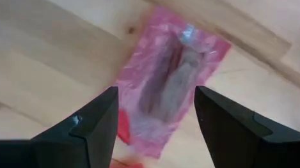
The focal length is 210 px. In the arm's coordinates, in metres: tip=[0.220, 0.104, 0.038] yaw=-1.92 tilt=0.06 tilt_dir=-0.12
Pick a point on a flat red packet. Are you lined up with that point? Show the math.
Flat red packet: pixel (171, 85)
Where the gripper would land: (157, 65)
Gap right in the image ≈ 0.010 m
Gap up in the image ≈ -0.016 m
Image right, in the arm's axes = (cos(yaw), sin(yaw)) = (cos(-1.92), sin(-1.92)) = (-0.342, -0.940)
Image up, in the arm's axes = (-sin(yaw), cos(yaw)) = (0.940, -0.342)
Move = gap right × image right + gap up × image up = 0.010 × (-0.342, -0.940) + (-0.016) × (0.940, -0.342) = (-0.018, -0.004) m
Target = tip + move = (0.220, 0.104) + (-0.018, -0.004) = (0.202, 0.100) m
Distance to move = √((-0.018)² + (-0.004)²) = 0.018 m
Lined up (within 0.02 m)? 0.018 < 0.02, so yes
